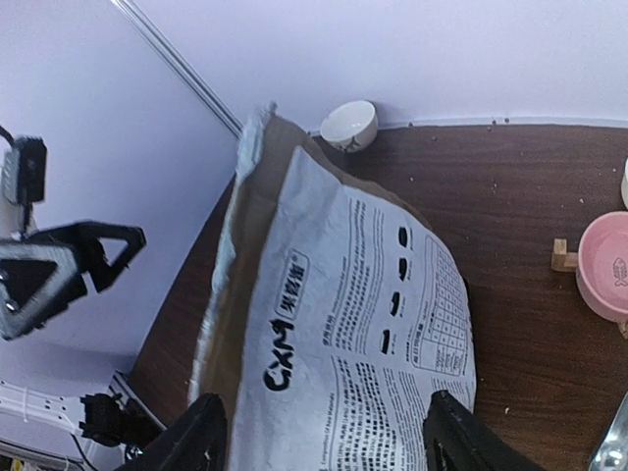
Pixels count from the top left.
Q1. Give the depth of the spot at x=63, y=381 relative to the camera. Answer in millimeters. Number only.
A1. 556

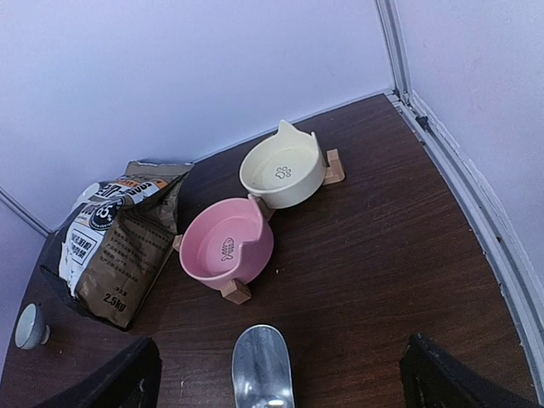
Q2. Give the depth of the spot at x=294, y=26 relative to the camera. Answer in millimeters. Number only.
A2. 457

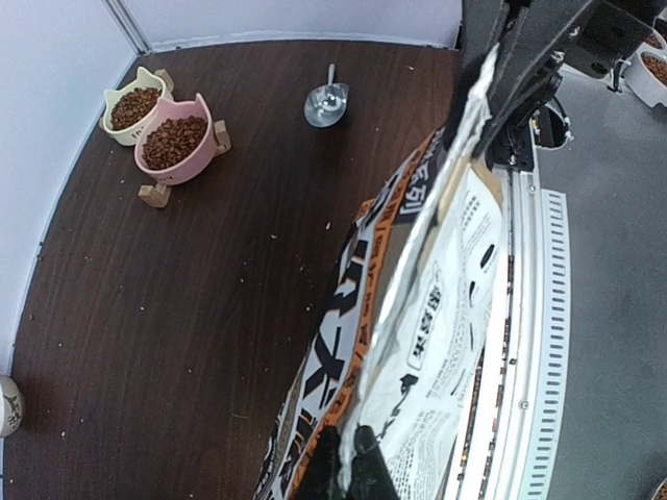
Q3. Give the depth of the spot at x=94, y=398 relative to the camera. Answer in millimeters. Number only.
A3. 381

